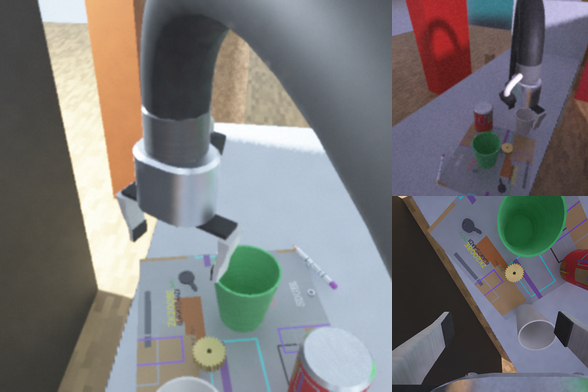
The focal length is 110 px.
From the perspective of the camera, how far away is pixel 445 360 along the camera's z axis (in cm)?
57.4

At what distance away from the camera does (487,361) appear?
0.971 m

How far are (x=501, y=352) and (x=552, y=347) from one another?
3.731 ft

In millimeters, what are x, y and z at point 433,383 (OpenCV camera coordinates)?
(-234, 369, 465)

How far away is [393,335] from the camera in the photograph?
0.409 m

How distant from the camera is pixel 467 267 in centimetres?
26.2

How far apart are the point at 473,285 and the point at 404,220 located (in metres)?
0.839

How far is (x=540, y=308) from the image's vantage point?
29.5 cm

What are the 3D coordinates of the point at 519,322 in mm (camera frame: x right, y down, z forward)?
(63, 60, 235)

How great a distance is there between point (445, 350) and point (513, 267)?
1.903 ft

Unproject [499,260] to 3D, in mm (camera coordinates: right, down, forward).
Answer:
(21, -77, 254)

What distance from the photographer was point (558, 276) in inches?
10.28

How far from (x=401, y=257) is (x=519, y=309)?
66.0 cm

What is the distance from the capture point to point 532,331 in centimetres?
27.0

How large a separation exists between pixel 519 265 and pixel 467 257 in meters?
0.120

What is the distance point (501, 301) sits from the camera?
29.1 cm

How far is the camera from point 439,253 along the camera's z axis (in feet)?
3.132
